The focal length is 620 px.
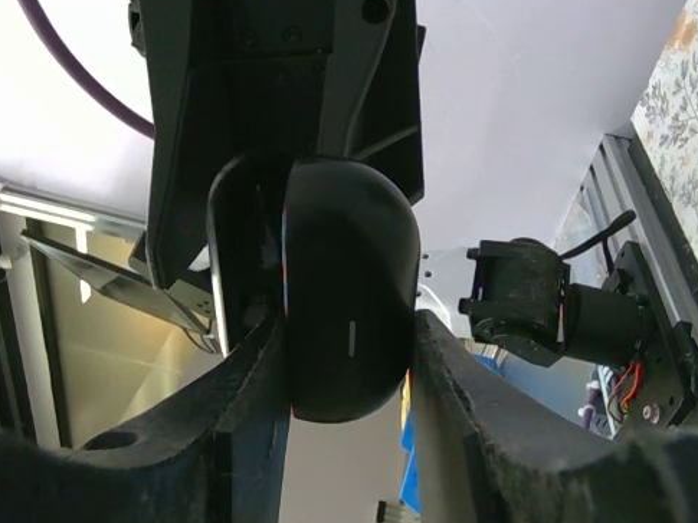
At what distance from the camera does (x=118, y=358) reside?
361.1 cm

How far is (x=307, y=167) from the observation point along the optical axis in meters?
0.119

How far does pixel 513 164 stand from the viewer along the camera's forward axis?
78.2 centimetres

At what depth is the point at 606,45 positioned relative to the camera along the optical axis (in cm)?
67.6

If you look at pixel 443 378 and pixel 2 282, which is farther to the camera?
pixel 2 282

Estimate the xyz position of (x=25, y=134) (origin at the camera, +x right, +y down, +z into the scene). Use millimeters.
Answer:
(-462, -182, 881)

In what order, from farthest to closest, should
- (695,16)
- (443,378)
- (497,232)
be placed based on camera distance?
(497,232), (695,16), (443,378)

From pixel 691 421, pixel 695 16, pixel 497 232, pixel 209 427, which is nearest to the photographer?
pixel 209 427

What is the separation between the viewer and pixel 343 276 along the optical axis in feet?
0.393

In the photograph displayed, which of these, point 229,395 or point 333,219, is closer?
point 229,395

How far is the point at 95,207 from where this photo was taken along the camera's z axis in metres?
0.943

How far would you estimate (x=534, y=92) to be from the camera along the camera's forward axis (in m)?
0.721

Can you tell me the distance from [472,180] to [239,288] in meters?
0.697

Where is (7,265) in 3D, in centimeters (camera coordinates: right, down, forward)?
(-163.7, 1.6, 298.2)

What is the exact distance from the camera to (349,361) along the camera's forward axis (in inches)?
5.03

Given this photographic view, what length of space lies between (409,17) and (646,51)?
0.594 m

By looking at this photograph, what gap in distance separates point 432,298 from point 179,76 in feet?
1.172

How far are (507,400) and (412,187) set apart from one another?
0.434ft

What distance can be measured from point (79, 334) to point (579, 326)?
11.444 feet

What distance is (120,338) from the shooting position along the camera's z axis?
351.8cm

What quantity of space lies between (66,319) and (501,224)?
319.8cm

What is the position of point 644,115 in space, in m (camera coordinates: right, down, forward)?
(0.302, -0.150, 0.628)

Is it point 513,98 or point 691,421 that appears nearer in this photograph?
point 691,421
